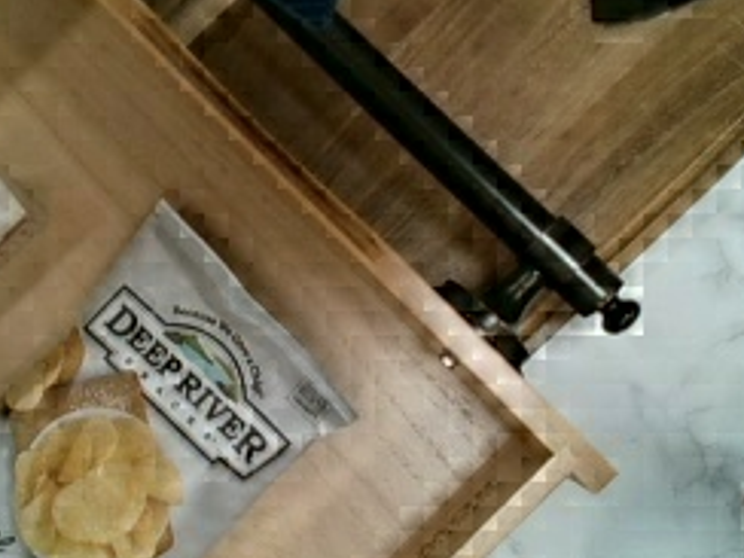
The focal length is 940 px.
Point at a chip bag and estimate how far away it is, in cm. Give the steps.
Position in the image: (236, 400)
Edges: (37, 371), (210, 543)
Span in pixels = √((210 - 37)² + (543 - 371)²) = 244 px
Actual span ≈ 10.4 cm
Distance from the camera = focal length × actual span / span in pixels = 940 × 10.4 / 244 = 40.1 cm
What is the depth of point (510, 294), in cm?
36.2
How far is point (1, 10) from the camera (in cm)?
45.8
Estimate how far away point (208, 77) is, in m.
0.36
